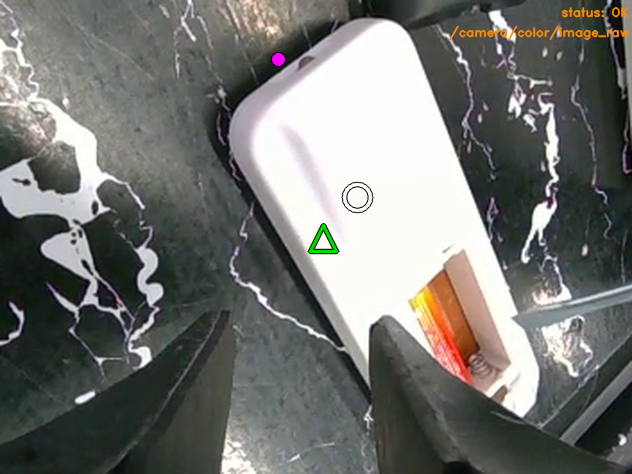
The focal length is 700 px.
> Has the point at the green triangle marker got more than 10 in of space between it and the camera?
no
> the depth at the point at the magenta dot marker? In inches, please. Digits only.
6.2
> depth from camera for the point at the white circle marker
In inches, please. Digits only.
6.2
